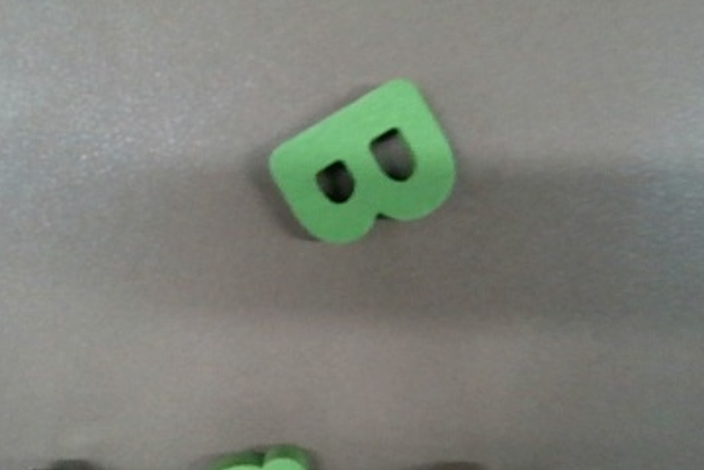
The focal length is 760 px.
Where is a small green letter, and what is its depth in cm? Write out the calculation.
Location: (341, 141)
Opposite edges: (295, 213), (441, 128)
Span in the image = √((441 − 295)² + (213 − 128)²) = 169 px
True span ≈ 3.1 cm
Depth = focal length × true span / span in the image = 760 × 3.1 / 169 = 13.9 cm
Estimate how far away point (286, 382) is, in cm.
15.1
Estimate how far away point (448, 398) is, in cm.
15.1
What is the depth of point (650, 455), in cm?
15.3
